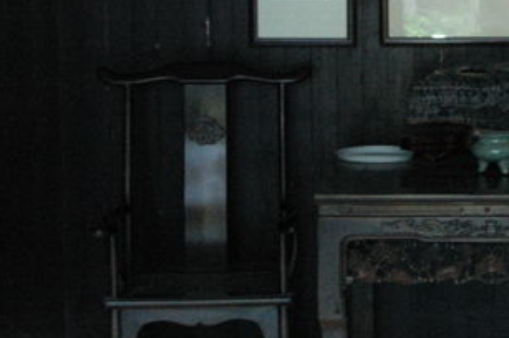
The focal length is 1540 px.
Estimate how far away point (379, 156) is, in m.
5.044
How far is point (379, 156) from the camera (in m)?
5.044
